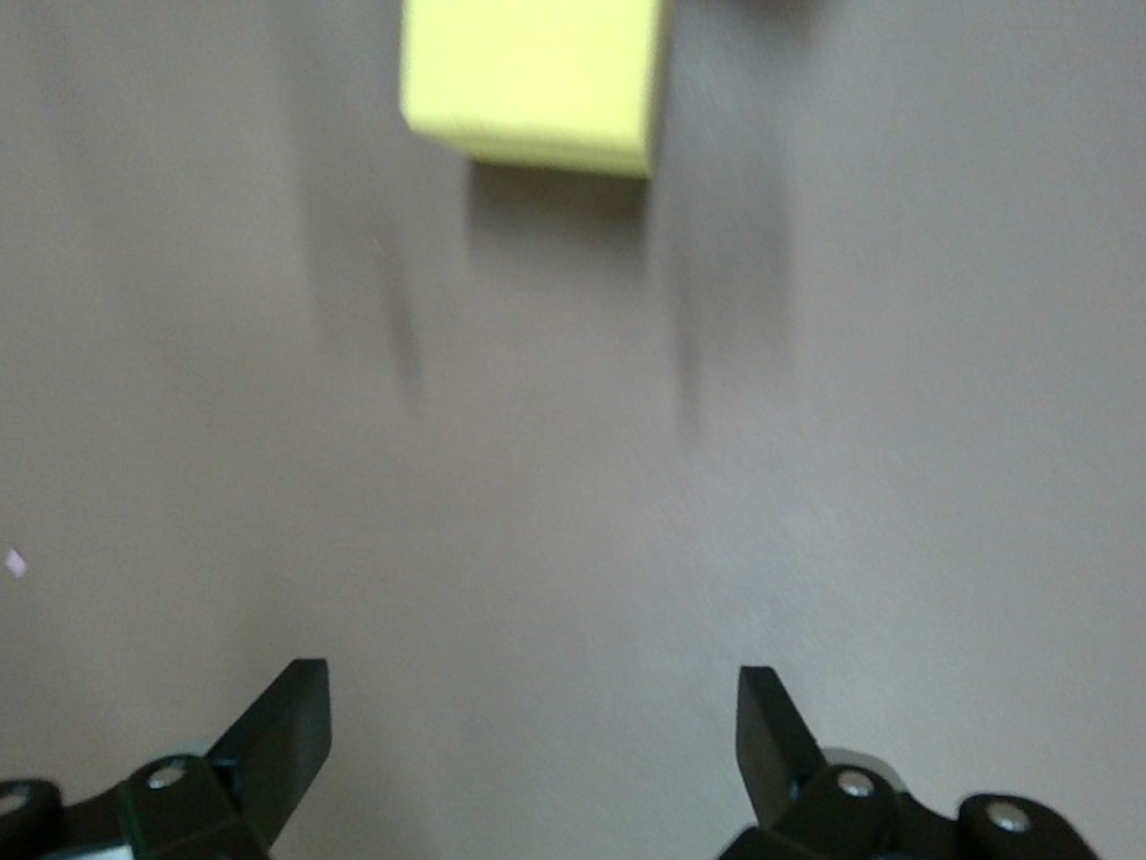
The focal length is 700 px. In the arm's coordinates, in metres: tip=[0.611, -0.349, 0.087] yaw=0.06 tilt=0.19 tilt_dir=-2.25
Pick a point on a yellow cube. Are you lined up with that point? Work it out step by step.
Yellow cube: pixel (532, 81)
Spot straight below the gripper: (583, 549)
Gap right in the image ≈ -0.002 m
Gap up in the image ≈ 0.142 m
Image right, in the arm's axes = (cos(yaw), sin(yaw)) = (cos(0.06), sin(0.06)) = (0.998, 0.060)
Image up, in the arm's axes = (-sin(yaw), cos(yaw)) = (-0.060, 0.998)
Move = gap right × image right + gap up × image up = -0.002 × (0.998, 0.060) + 0.142 × (-0.060, 0.998) = (-0.011, 0.142) m
Goal = tip + move = (0.611, -0.349) + (-0.011, 0.142) = (0.600, -0.207) m
Length of the move = √((-0.011)² + 0.142²) = 0.142 m
Lined up (within 0.02 m)? 0.142 ≥ 0.02, so no
